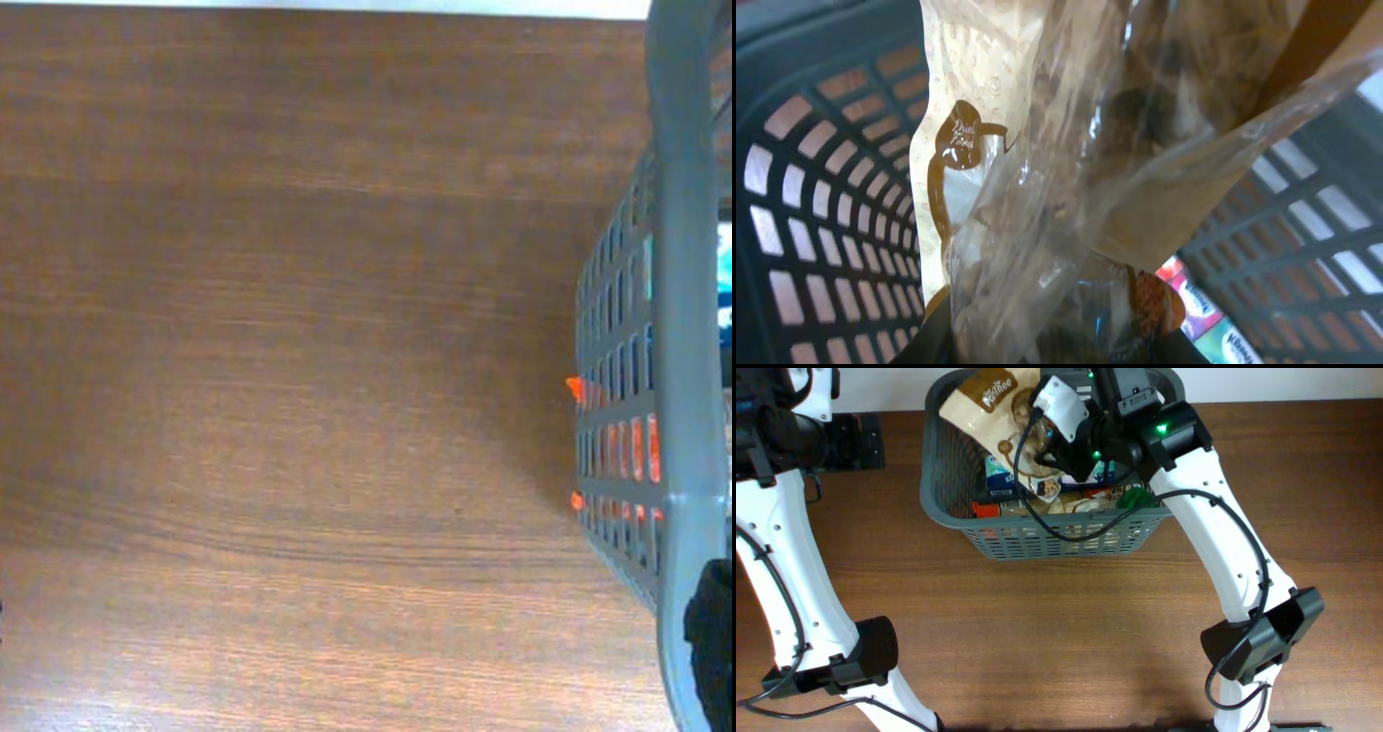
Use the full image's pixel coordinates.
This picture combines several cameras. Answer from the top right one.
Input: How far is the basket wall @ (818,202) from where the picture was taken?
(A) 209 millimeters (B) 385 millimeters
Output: (A)
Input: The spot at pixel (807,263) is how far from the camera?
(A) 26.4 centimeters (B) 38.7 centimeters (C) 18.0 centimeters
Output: (C)
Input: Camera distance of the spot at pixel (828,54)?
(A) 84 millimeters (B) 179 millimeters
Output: (B)
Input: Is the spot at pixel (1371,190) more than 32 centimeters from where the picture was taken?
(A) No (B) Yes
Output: (A)
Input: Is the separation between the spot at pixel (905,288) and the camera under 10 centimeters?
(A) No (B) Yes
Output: (A)
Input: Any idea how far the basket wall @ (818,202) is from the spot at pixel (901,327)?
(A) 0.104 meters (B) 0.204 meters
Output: (A)
